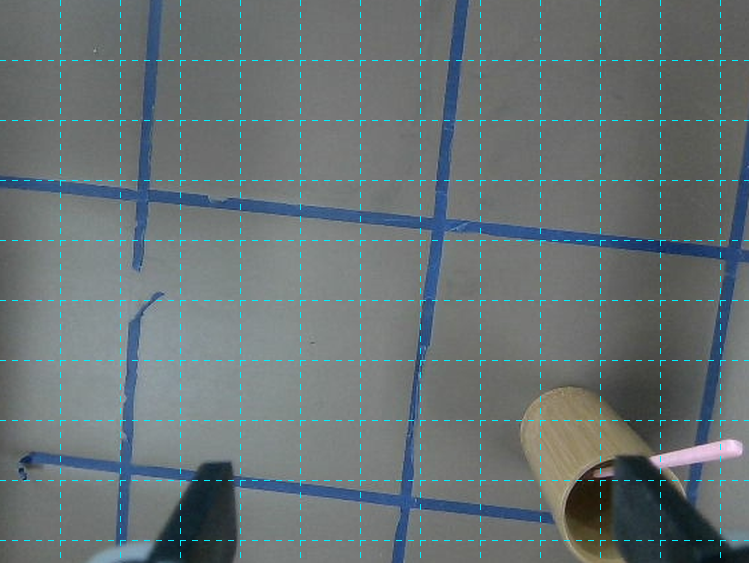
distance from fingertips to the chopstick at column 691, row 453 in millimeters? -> 235 mm.
